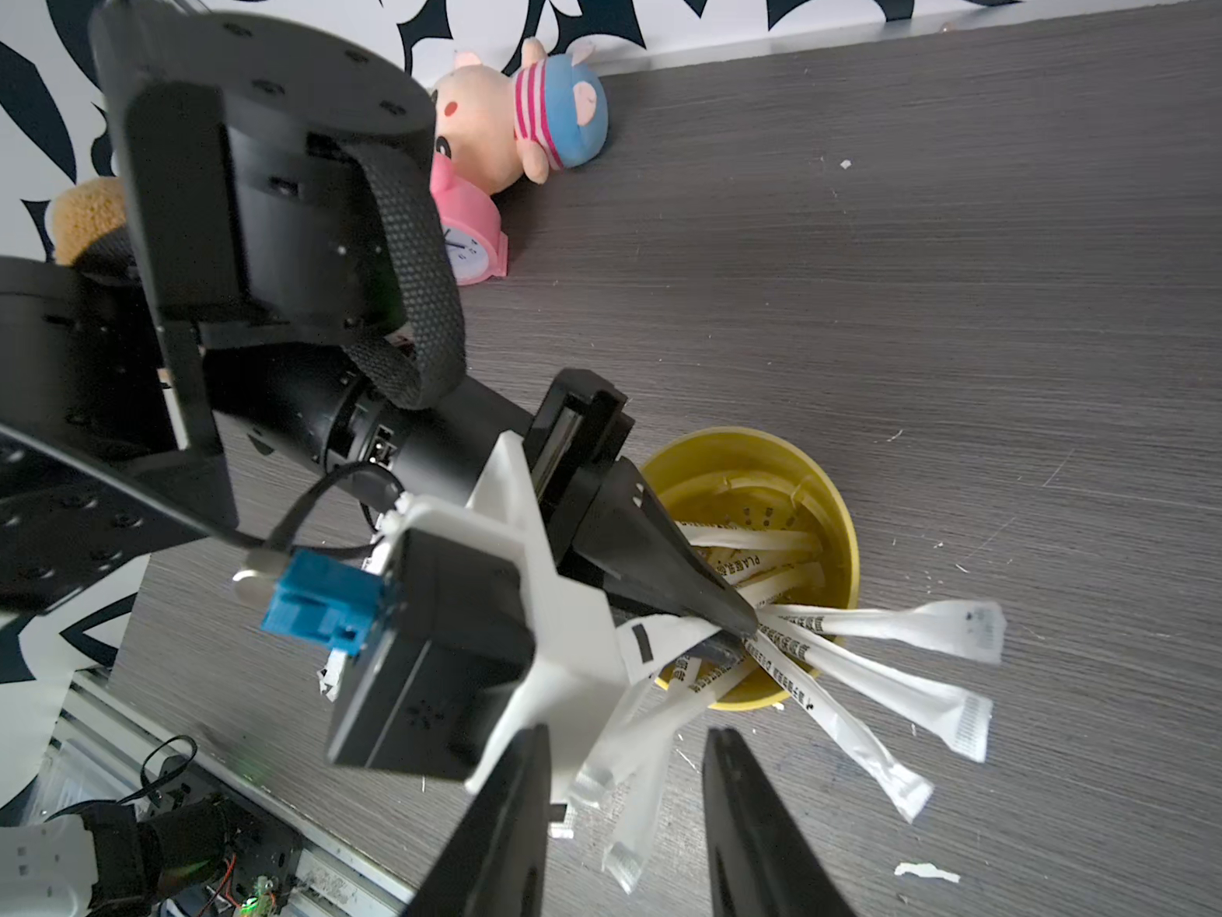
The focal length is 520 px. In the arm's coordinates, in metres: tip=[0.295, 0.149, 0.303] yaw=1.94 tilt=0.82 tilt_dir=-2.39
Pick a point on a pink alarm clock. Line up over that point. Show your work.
Pink alarm clock: at (468, 211)
Going straight down, the gripper lands at: (797, 653)
Gap right in the image ≈ -0.231 m
Gap up in the image ≈ 0.326 m
Image right, in the arm's axes = (cos(yaw), sin(yaw)) = (cos(1.94), sin(1.94)) = (-0.361, 0.933)
Image up, in the arm's axes = (-sin(yaw), cos(yaw)) = (-0.933, -0.361)
Move = gap right × image right + gap up × image up = -0.231 × (-0.361, 0.933) + 0.326 × (-0.933, -0.361) = (-0.221, -0.333) m
New position = tip + move = (0.295, 0.149) + (-0.221, -0.333) = (0.074, -0.184) m
Distance to move = √((-0.221)² + (-0.333)²) = 0.400 m
Lined up to begin with (within 0.02 m)? 0.400 ≥ 0.02, so no
